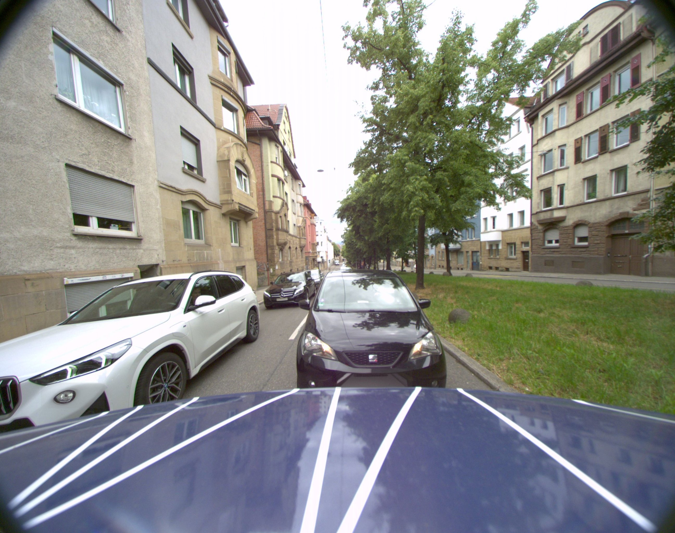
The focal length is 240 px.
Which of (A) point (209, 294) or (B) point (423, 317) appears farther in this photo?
(A) point (209, 294)

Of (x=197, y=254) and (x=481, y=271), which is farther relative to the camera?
(x=481, y=271)

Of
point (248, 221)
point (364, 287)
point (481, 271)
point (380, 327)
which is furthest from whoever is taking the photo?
point (481, 271)

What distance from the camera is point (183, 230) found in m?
10.7

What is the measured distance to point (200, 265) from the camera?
11.0m

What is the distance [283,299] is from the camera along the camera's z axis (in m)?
9.19

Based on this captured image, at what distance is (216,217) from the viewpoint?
12.5m

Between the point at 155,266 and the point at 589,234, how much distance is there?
1069 inches

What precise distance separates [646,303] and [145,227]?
14.6 m

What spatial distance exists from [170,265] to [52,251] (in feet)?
12.1

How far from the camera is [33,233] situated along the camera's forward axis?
5092mm

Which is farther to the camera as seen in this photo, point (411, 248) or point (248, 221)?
point (411, 248)

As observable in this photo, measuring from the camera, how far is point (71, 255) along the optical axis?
5.78 metres

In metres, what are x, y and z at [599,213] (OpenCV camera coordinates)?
(18.63, -3.98, 16.93)

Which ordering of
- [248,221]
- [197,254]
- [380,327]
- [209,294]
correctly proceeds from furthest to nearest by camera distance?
[248,221] > [197,254] > [209,294] > [380,327]

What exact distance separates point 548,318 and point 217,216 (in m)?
13.8

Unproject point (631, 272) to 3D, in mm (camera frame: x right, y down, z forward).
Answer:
(19279, 238, 15637)

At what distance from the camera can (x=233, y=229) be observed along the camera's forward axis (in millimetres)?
15435

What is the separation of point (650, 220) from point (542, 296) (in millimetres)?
3435

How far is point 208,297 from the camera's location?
390 centimetres

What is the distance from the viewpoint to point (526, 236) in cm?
2378

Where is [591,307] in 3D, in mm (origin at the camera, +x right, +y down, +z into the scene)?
(6354, 970, 5972)

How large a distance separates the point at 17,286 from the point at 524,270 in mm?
32527
